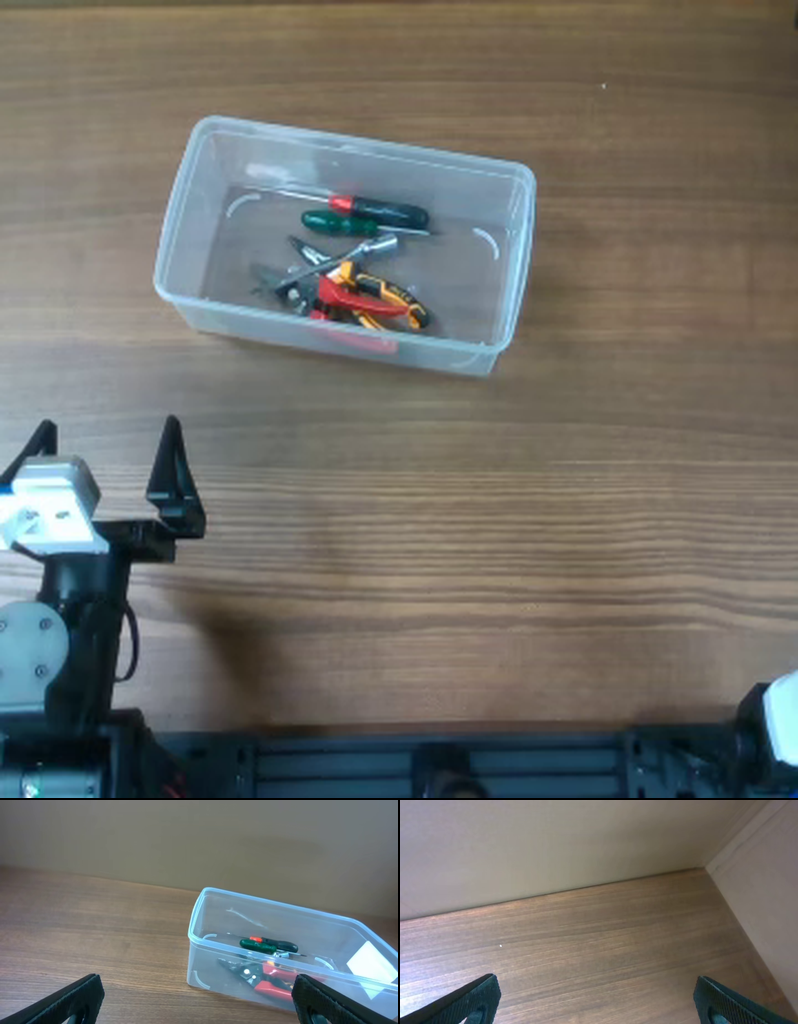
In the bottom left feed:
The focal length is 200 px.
Operator: Distance the end effector must still advance to draw level with the white label at column 368, row 958?
Robot: 21.0 cm
Operator: what sideways move puts the gripper in line with the white label at column 368, row 958?
Robot: Right 29.6 cm
